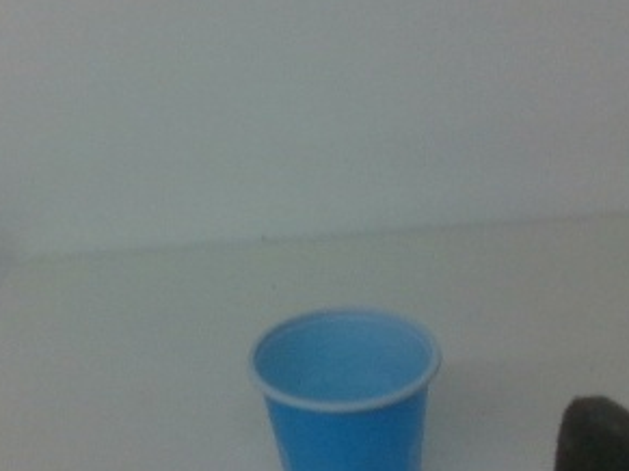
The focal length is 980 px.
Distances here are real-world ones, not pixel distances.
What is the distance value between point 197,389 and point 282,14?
23.7 centimetres

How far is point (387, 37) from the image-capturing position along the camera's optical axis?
0.594 m

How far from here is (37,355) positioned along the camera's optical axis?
1.728ft

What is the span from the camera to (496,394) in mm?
466

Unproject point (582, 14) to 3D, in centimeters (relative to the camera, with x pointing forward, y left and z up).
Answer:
(59.2, -15.7, 13.1)

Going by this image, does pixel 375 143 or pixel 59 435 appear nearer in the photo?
pixel 59 435

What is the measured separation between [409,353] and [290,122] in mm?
269

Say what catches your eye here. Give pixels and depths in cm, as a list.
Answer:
- cup (346,428): 34.1 cm

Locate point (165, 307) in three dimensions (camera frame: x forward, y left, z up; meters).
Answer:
(0.565, 0.087, -0.042)

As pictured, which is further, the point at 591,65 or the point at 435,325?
the point at 591,65

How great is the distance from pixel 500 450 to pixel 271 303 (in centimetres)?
17.8

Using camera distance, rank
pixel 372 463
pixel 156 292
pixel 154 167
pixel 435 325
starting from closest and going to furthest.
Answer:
pixel 372 463, pixel 435 325, pixel 156 292, pixel 154 167

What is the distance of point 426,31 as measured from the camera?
1.945 ft

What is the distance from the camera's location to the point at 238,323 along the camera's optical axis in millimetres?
543

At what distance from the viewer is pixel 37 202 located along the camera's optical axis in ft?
2.084

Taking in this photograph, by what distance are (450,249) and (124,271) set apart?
0.669 ft

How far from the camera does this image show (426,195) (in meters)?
0.638

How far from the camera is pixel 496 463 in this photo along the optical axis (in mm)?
419
